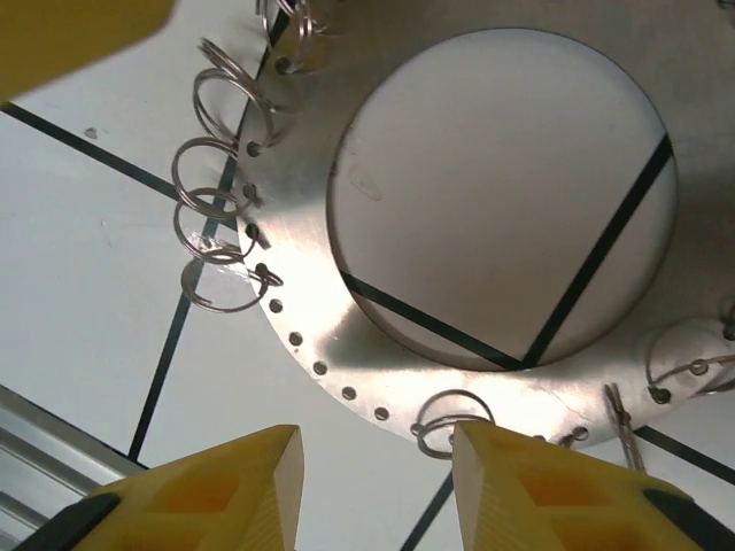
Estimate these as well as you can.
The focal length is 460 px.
- For this image, determine the depth of pixel column 311, row 149.
- 12.3cm
- What is the Euclidean distance between pixel column 503, row 100 and pixel column 554, row 101?
- 1.2cm
- Ranking pixel column 86, row 258 and pixel column 554, row 101 by distance from the camera, which comes out farther?
- pixel column 86, row 258
- the depth at pixel column 503, row 100?
- 11.2cm
